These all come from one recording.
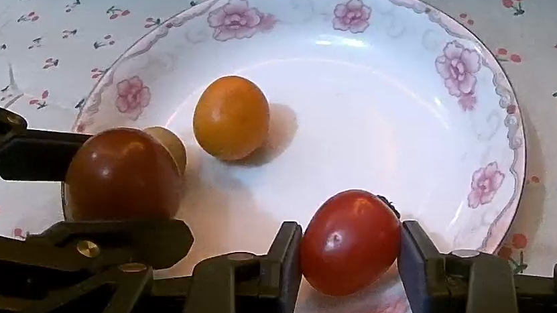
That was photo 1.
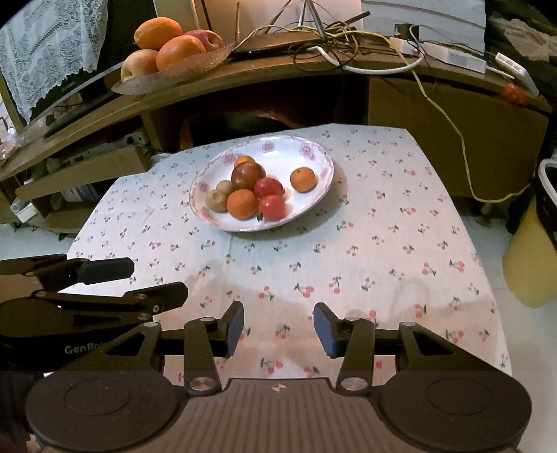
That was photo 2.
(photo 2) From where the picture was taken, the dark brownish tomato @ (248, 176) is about 29.7 cm away.
